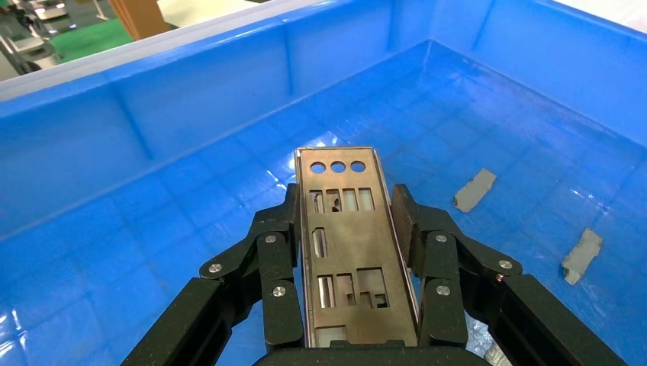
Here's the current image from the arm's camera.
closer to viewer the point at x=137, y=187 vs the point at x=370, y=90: the point at x=137, y=187
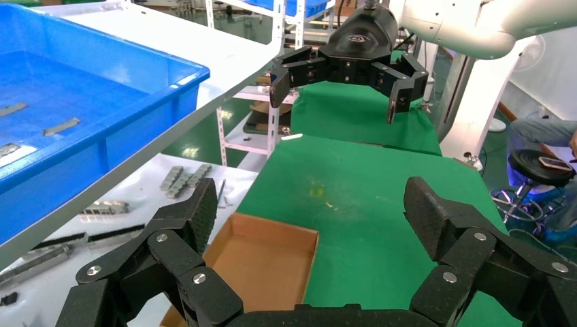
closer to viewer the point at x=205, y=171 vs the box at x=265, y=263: the box at x=265, y=263
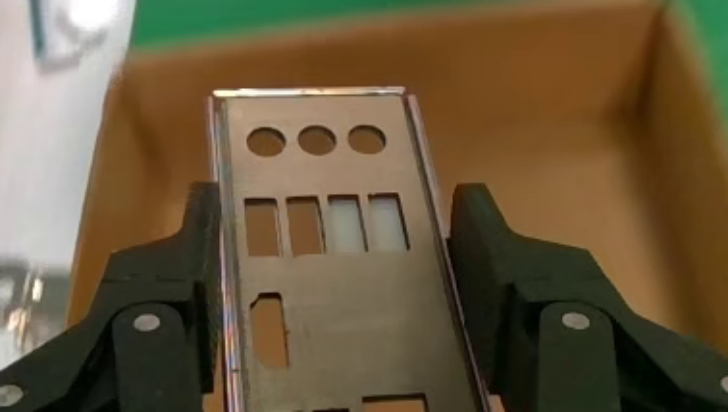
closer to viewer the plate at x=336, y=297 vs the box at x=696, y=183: the plate
